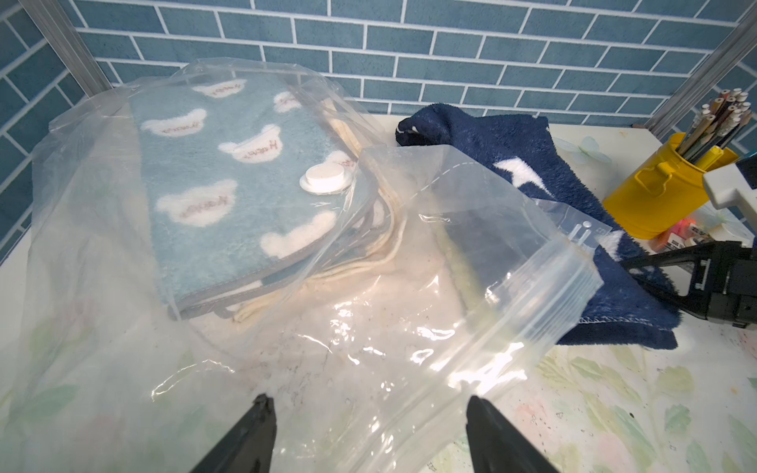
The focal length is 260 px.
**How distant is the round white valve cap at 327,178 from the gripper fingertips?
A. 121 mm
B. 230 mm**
B.

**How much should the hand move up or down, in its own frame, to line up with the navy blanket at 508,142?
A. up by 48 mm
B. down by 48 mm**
A.

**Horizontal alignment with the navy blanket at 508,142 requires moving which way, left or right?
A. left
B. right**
B.

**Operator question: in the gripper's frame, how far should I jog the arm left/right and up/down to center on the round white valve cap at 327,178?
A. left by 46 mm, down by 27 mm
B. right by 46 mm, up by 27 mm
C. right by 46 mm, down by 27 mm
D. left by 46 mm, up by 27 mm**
D.

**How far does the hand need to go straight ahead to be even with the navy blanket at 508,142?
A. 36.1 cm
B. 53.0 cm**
A.

